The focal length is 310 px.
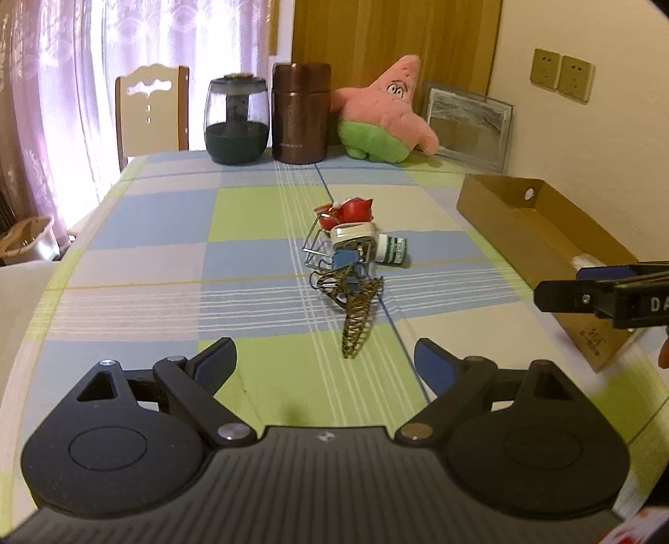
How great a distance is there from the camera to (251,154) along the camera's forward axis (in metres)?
0.542

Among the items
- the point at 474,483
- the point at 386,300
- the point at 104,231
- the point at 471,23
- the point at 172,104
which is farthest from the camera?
the point at 172,104

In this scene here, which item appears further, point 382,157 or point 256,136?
point 382,157

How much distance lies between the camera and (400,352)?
25.9 centimetres

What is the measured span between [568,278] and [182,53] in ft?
5.034

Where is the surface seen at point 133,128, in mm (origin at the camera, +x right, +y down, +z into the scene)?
(-795, -567, 1021)

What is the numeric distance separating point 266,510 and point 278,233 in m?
0.357

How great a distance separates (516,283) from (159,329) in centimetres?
40.1

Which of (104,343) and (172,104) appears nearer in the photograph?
(104,343)

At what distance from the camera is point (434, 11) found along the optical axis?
492mm

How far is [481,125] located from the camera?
0.598 metres

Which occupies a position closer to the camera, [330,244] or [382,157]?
[330,244]

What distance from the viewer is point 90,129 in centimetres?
107.0

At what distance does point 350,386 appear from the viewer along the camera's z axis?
0.230 metres

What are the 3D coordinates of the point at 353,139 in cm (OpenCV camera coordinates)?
(5.3, -24.1, 56.5)

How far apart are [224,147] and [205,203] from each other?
15.0cm

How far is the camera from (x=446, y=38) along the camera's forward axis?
538 mm

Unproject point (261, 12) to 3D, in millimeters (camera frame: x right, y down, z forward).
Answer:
(-282, -1114, 1022)

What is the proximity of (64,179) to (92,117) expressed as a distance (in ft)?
1.281

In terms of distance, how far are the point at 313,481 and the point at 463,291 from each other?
318 millimetres

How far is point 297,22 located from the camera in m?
0.474

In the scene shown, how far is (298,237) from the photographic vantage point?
1.250ft

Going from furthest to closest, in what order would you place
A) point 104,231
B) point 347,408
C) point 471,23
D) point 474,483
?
point 471,23
point 104,231
point 347,408
point 474,483
